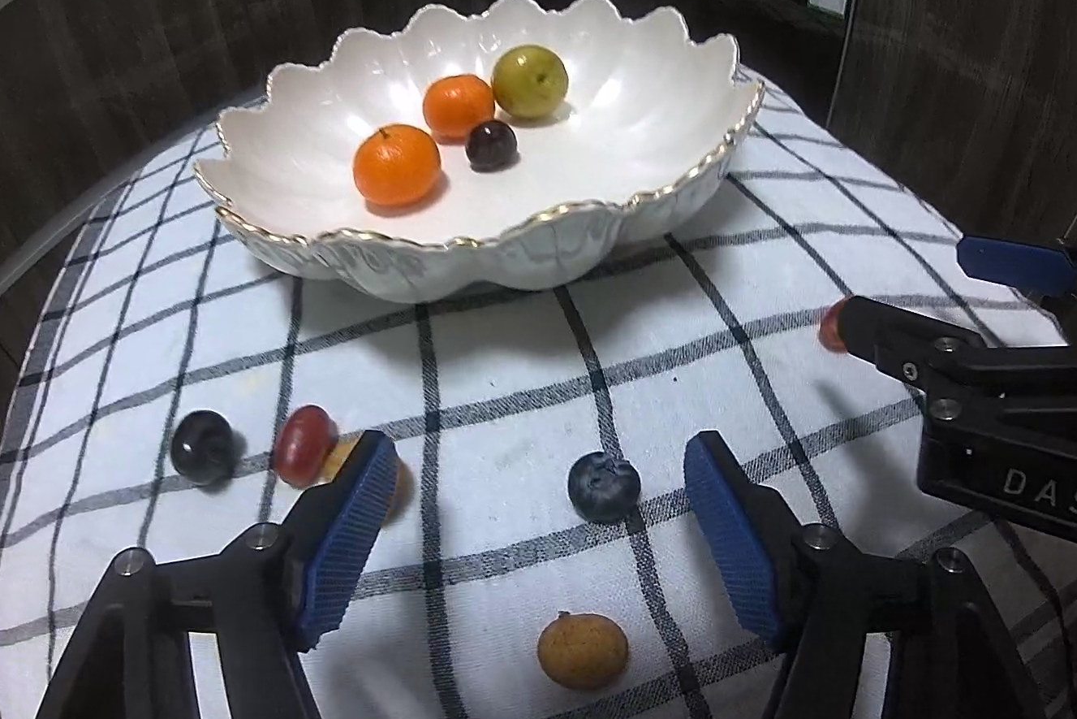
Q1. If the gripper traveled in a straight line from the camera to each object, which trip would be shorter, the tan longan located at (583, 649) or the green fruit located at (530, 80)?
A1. the tan longan

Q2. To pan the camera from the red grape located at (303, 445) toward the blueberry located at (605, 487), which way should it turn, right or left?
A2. right

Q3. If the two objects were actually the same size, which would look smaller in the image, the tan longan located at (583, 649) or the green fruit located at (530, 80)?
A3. the green fruit

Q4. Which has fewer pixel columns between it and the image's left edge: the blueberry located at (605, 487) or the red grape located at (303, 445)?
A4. the red grape

